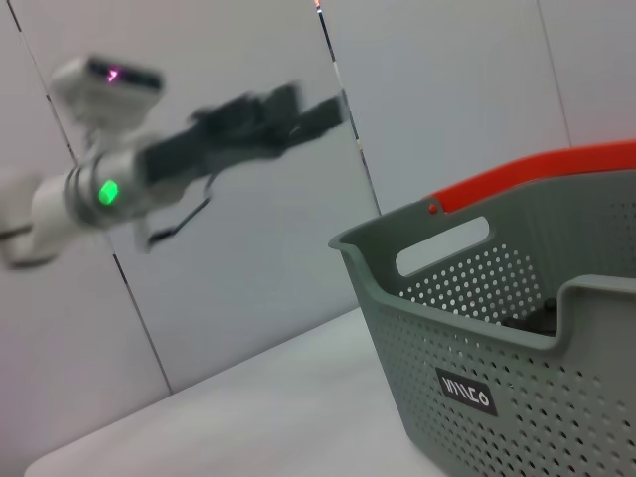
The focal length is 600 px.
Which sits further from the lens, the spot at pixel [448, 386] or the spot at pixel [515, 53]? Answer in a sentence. The spot at pixel [515, 53] is deeper.
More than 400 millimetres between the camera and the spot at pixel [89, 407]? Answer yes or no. yes
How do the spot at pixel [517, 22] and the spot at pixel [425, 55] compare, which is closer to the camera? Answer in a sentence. Pretty sure it's the spot at pixel [517, 22].
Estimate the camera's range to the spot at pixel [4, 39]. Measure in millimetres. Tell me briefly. Estimated at 757 millimetres.
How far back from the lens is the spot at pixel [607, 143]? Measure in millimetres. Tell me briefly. 540 millimetres from the camera.
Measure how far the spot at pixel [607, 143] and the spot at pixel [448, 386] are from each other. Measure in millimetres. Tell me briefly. Approximately 281 millimetres.
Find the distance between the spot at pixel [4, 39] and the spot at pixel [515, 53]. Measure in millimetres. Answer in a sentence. I get 614 millimetres.
